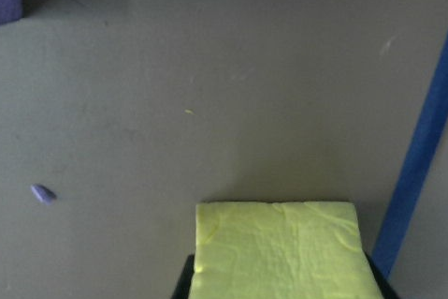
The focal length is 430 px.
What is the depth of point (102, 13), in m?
0.143
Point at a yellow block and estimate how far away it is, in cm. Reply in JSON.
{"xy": [284, 265], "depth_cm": 13.2}
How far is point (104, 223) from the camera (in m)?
0.169
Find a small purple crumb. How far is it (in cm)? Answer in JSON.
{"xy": [43, 191], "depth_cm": 16.4}
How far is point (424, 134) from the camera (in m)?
0.158
